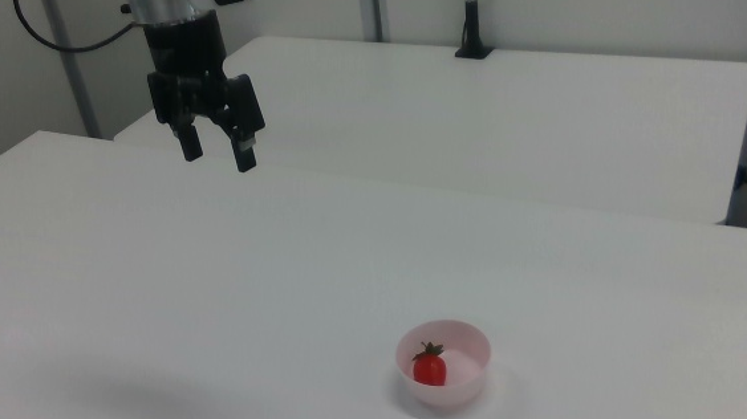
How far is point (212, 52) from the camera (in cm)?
81.6
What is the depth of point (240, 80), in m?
0.811
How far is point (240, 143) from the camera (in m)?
0.843
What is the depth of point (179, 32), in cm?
79.2
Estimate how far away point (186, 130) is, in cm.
90.6
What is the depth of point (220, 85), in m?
0.822
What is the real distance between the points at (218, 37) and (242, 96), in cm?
6.7
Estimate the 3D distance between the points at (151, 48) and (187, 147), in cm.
13.4
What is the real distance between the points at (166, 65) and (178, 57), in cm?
1.8
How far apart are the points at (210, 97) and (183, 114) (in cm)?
6.4
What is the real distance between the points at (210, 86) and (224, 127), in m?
0.045
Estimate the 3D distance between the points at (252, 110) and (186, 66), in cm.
7.9
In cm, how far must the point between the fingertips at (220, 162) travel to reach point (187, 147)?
4.7
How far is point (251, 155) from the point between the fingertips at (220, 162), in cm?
5.6
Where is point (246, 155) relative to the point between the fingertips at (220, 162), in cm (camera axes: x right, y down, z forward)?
3.5, -0.4, -4.8
